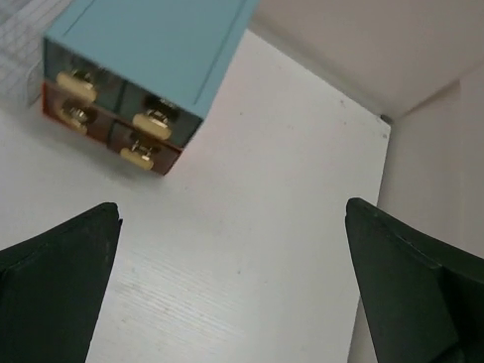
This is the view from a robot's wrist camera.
Query: What's the left-right separation from the fingertips to the reddish-orange drawer at 139,149?
(1) 114 millimeters left
(2) 114 millimeters right
Result: 1
Query: Robot, how far forward along the tool axis is the brass knob at 79,82 from your fingertips?
(1) 210 millimeters
(2) 135 millimeters
Result: 1
Query: How far is the brass knob at 79,82 displaced sideways from the gripper fingers?
(1) 150 millimeters left
(2) 150 millimeters right
Result: 1
Query: Determine the axial distance between the fingertips and the reddish-orange drawer at 139,149.
(1) 406 millimeters
(2) 111 millimeters
(3) 212 millimeters
(4) 778 millimeters
Result: 3
